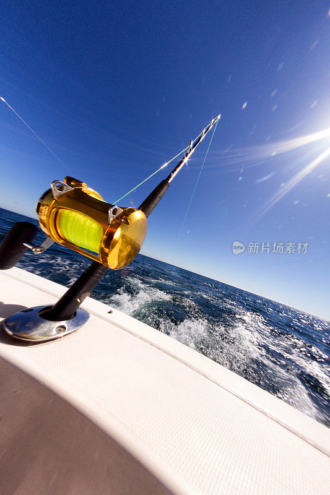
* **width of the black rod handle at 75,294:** 28 millimetres
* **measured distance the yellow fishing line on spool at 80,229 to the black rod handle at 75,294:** 108 millimetres
